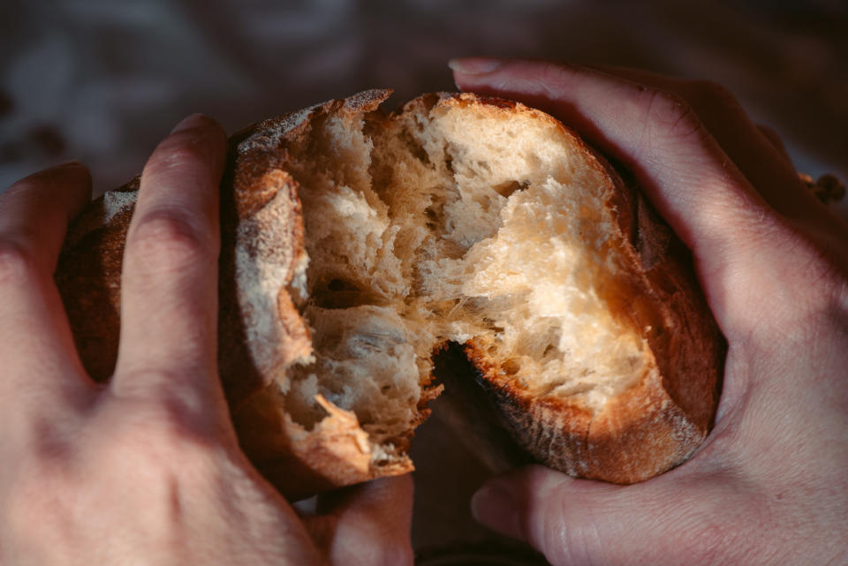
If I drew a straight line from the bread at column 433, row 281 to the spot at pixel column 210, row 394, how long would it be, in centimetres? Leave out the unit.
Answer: 6
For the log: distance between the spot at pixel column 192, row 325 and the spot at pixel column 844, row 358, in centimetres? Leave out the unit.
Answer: 14
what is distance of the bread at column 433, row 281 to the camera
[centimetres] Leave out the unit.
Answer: 19
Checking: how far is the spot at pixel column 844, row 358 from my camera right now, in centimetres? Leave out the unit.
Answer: 18
